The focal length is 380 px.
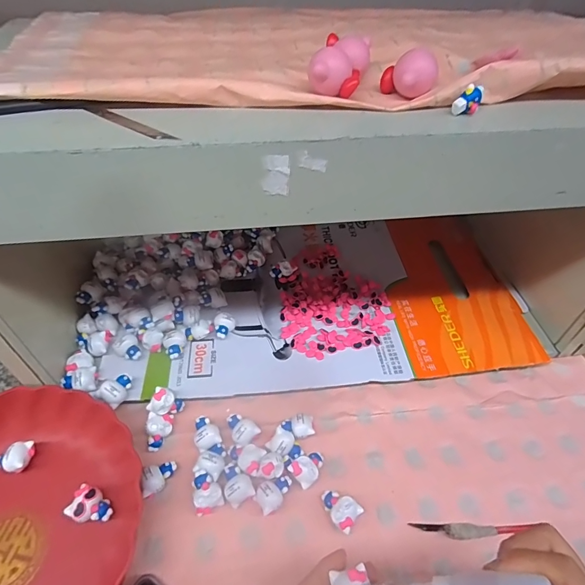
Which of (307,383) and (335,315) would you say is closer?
(307,383)

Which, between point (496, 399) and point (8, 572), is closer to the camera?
point (8, 572)

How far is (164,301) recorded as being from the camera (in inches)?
17.29

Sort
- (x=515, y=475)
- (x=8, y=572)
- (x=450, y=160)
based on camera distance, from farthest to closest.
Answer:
(x=515, y=475) → (x=8, y=572) → (x=450, y=160)

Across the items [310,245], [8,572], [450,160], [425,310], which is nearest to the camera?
[450,160]

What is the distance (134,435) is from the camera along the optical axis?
1.231ft

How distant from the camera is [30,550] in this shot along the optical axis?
316 millimetres

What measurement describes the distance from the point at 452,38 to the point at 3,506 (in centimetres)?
57.2

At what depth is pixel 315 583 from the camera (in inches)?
10.14

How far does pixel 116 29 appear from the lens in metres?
0.350

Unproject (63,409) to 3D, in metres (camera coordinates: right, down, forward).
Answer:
(-0.215, 0.111, 0.362)

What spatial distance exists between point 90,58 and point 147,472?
1.144 ft

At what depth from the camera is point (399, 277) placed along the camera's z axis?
1.757ft

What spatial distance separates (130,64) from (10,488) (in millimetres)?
380

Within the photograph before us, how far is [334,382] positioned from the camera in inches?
16.34

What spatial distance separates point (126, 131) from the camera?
223mm

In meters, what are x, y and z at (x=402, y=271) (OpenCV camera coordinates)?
(0.154, -0.029, 0.539)

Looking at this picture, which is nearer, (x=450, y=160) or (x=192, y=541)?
(x=450, y=160)

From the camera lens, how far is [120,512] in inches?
12.86

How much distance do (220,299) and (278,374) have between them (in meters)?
0.124

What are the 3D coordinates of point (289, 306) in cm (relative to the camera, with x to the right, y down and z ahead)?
(-0.4, 1.8, 48.4)

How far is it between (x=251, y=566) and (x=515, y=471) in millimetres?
259

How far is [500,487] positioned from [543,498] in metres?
0.037
